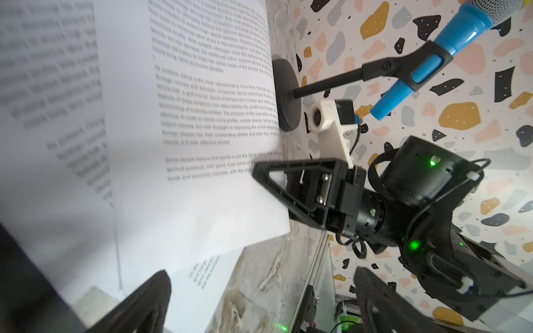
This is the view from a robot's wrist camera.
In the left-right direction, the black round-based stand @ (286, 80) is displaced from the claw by 43 millimeters right.
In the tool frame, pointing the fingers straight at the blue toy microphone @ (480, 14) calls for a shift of 228 millimeters right and 141 millimeters up.
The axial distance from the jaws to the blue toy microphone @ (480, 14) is 178 millimeters.
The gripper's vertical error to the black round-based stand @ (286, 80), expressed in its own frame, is 82 millimeters up.
